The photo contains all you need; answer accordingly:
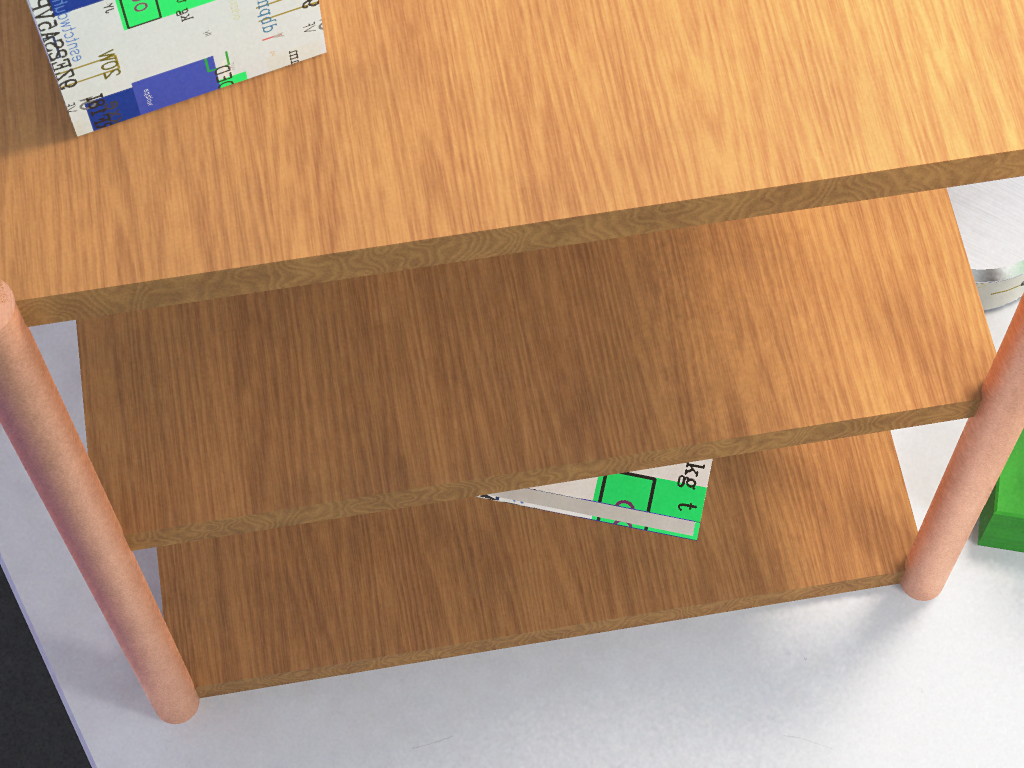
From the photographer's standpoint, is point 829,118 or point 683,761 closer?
point 829,118

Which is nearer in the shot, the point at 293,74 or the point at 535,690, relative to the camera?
the point at 293,74

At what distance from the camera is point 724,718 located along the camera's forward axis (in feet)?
2.822

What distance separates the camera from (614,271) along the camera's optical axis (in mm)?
746

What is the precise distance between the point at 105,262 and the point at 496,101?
0.115m

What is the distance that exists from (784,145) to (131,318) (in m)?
0.268

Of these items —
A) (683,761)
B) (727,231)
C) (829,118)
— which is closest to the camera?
(829,118)

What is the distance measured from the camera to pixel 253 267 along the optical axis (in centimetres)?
56.1

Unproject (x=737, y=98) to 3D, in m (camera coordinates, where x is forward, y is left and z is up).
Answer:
(0.582, -0.062, 0.079)

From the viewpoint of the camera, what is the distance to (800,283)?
744 mm

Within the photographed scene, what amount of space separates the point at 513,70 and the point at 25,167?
0.136 metres

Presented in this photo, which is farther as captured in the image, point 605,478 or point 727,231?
point 605,478

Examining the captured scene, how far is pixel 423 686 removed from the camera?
2.845 feet

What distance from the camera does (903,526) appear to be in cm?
88.0

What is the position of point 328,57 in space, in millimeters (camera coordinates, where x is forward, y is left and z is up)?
(589, 51, 91)

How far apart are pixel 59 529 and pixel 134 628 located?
0.091 meters

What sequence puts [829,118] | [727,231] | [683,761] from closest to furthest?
[829,118] < [727,231] < [683,761]

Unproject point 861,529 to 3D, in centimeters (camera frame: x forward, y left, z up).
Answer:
(88.0, -14.6, -6.1)

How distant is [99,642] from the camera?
876 mm

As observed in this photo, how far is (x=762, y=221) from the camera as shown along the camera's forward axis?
0.755 meters

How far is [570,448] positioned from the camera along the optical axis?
0.717 m

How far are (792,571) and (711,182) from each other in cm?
33.5

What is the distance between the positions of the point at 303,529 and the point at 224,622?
5.1cm
